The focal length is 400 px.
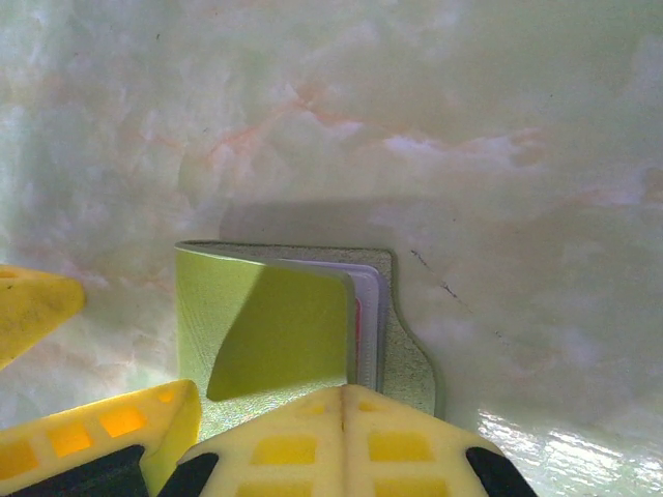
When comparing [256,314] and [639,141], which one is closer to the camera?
[639,141]

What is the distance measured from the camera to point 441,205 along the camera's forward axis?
112 mm

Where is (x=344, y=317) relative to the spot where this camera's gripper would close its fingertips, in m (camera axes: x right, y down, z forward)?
(0.001, -0.019, 0.011)

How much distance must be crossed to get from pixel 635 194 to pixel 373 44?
3.10 inches

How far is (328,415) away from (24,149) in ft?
0.70

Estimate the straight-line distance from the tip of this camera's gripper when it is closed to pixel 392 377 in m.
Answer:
0.03

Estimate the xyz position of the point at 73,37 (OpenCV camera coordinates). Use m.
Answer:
(-0.115, -0.093, 0.176)

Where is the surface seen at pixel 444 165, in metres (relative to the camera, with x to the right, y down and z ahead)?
(0.030, -0.023, 0.111)

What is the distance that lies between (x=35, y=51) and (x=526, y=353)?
0.24m

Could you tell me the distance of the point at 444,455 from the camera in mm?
62

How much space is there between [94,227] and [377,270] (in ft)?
0.44

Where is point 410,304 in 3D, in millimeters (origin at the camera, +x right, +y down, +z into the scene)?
(22, 16, 118)

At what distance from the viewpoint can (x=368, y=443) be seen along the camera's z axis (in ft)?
0.22

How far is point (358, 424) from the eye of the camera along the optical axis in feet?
0.24

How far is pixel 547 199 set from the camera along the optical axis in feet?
0.33

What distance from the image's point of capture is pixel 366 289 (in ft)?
0.39

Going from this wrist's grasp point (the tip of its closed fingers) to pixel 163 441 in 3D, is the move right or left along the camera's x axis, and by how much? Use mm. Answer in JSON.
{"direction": "left", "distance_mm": 43}

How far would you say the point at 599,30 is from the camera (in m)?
0.09

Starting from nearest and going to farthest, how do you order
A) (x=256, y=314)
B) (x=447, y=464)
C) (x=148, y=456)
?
(x=447, y=464), (x=148, y=456), (x=256, y=314)

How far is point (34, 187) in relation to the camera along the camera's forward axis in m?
0.20

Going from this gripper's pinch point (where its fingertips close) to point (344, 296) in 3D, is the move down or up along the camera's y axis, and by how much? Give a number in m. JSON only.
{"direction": "up", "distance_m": 0.024}

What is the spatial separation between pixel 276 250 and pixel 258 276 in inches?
0.96

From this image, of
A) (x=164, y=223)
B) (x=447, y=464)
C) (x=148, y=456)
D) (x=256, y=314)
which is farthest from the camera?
(x=164, y=223)

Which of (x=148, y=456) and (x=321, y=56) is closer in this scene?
(x=148, y=456)

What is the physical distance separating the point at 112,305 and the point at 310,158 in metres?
0.12

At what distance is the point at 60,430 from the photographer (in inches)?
3.62

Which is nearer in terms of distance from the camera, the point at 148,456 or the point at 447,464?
the point at 447,464
